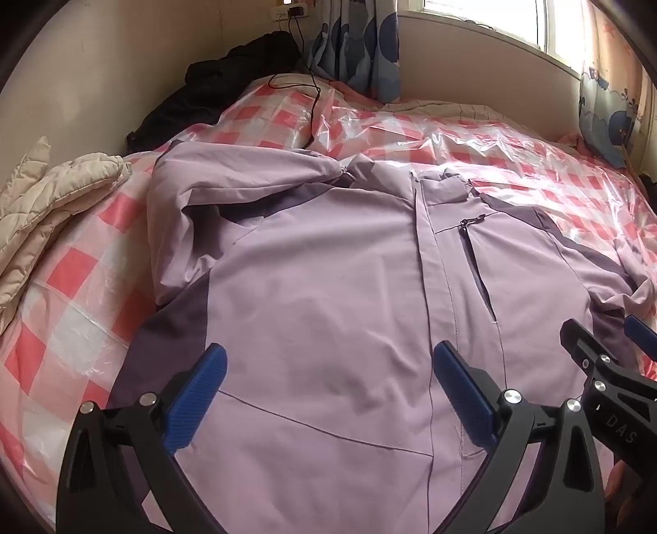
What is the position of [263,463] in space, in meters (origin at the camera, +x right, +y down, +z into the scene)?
(-0.044, 0.125, 0.127)

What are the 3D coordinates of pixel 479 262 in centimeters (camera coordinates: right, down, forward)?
(15.8, -1.3, 23.2)

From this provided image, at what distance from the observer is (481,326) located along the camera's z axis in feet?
0.60

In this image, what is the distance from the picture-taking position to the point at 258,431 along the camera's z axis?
0.14 metres

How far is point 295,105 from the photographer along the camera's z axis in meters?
0.53

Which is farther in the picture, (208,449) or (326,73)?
(326,73)

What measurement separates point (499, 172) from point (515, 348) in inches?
18.42

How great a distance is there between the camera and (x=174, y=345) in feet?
0.59

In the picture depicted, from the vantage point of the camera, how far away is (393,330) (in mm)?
185

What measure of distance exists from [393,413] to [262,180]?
0.26 m

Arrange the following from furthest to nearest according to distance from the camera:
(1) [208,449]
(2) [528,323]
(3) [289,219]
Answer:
1. (3) [289,219]
2. (2) [528,323]
3. (1) [208,449]

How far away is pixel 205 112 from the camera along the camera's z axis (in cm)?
45.8

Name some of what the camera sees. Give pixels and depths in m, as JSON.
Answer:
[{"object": "lilac zip-front jacket", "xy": [328, 287], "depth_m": 0.210}]

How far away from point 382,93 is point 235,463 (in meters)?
0.96

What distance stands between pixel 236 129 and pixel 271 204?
0.33 meters

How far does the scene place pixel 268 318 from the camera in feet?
0.66

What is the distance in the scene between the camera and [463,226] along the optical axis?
0.27 m

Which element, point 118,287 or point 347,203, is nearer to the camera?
point 118,287
